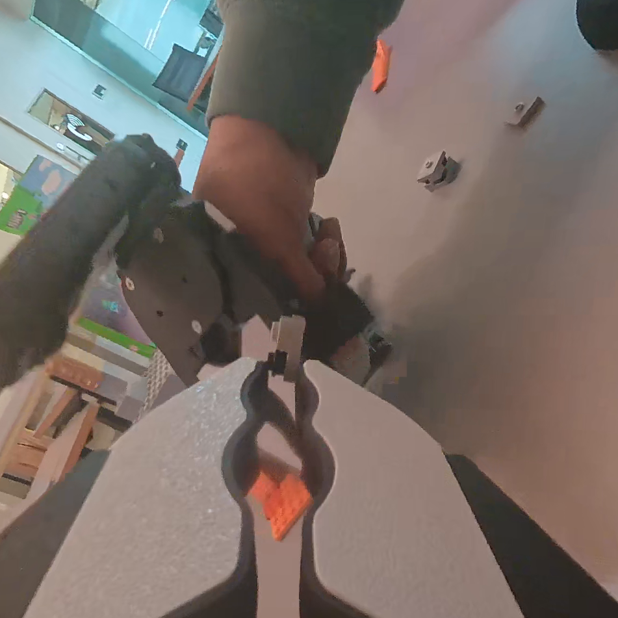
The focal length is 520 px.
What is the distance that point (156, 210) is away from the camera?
0.219 m

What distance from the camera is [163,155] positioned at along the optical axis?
9.47 inches

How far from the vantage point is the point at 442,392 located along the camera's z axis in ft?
0.806

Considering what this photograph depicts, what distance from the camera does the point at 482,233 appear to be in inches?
11.36

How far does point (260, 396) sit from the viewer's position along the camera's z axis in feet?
0.393

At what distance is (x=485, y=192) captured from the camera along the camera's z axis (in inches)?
12.08

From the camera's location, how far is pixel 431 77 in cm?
45.8
